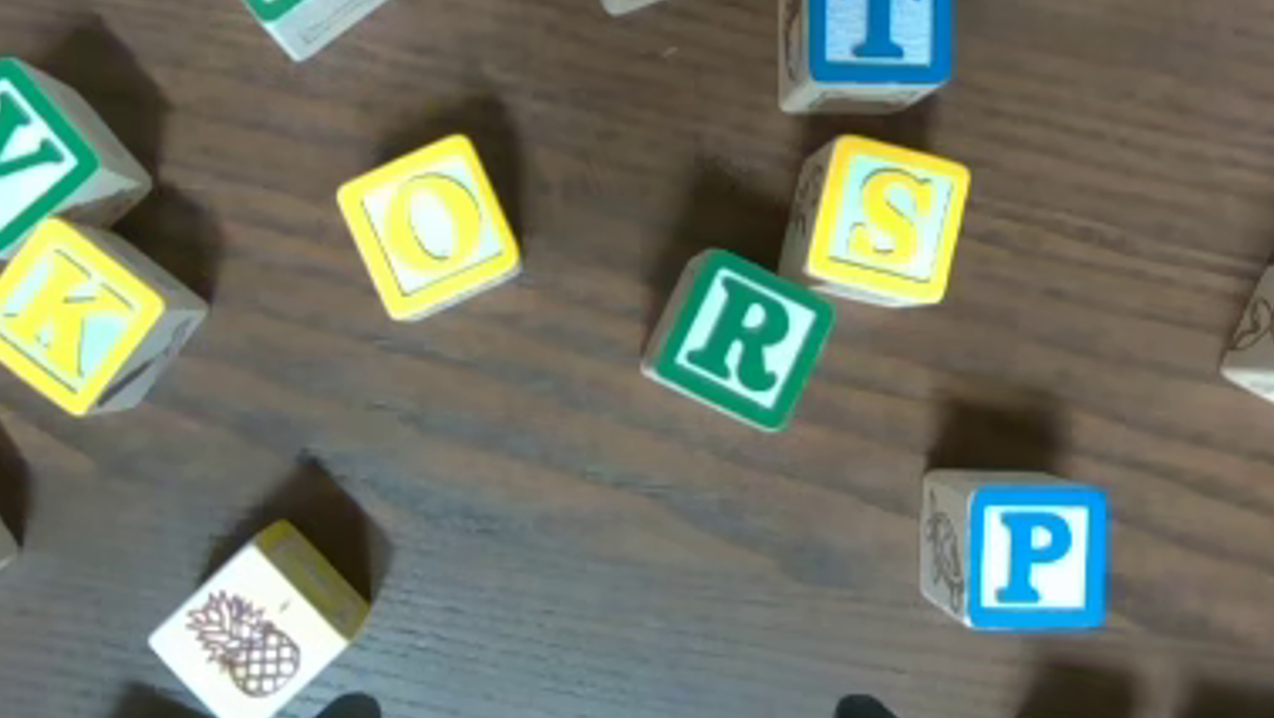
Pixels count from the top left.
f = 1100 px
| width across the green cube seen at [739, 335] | 3.3cm. |
